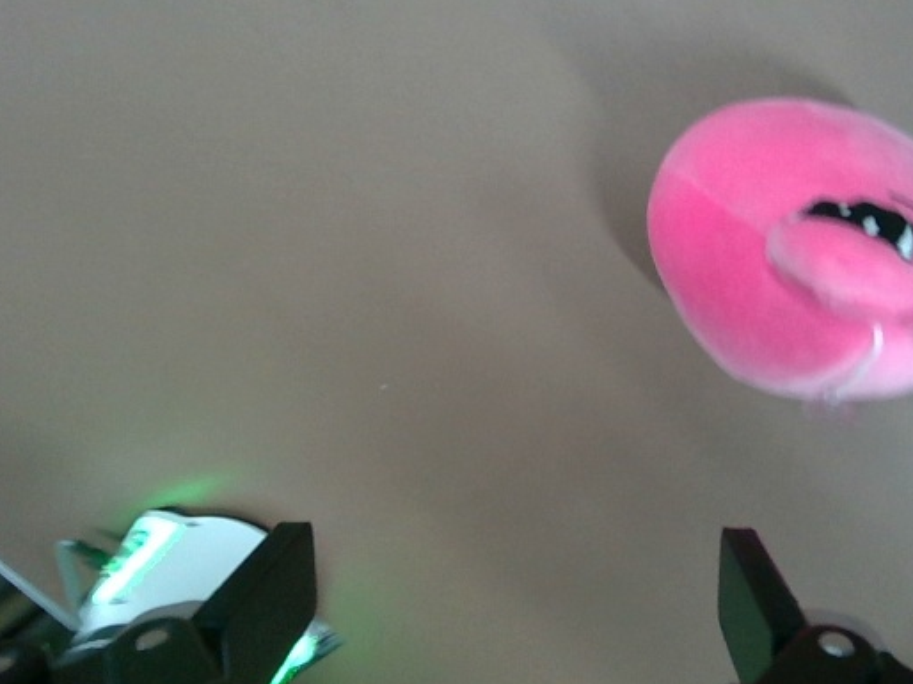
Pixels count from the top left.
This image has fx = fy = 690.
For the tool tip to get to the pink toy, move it 4.4 inches to the right, 3.0 inches up and 4.2 inches forward.
